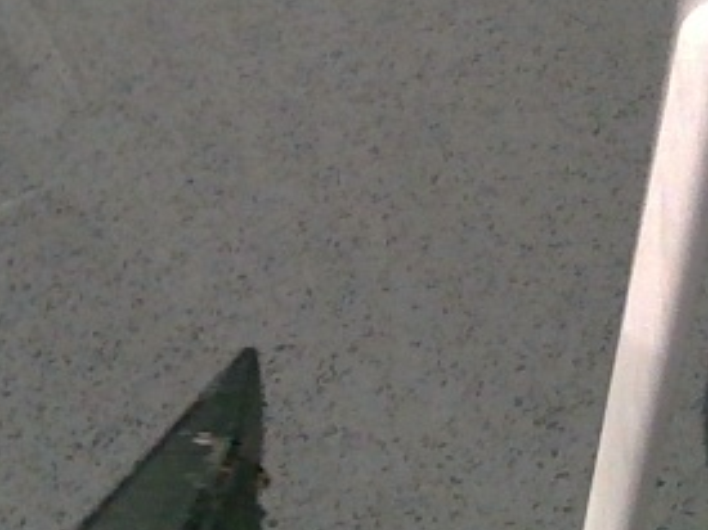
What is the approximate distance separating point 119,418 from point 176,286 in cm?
6.1

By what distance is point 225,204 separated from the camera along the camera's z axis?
438 millimetres

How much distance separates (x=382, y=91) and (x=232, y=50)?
0.100m

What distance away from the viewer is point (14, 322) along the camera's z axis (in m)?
0.420

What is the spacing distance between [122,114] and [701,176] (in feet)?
1.442

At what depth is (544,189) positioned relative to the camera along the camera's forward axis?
1.294ft

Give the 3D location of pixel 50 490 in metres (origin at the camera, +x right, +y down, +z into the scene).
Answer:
(-0.102, 0.075, 0.357)

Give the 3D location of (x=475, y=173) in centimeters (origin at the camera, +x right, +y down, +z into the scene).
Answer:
(4.9, -3.7, 41.0)

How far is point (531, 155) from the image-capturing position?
1.341ft

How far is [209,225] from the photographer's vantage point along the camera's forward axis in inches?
16.97

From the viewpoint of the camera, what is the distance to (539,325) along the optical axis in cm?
35.1

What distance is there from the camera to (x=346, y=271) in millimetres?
391

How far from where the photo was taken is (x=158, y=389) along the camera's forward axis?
37.5 centimetres

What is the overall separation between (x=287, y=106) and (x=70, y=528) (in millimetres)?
215

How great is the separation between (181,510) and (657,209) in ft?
0.180

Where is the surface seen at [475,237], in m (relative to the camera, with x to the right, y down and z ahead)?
(0.046, -0.011, 0.387)

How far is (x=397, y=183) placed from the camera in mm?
419

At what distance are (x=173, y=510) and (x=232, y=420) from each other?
0.038ft
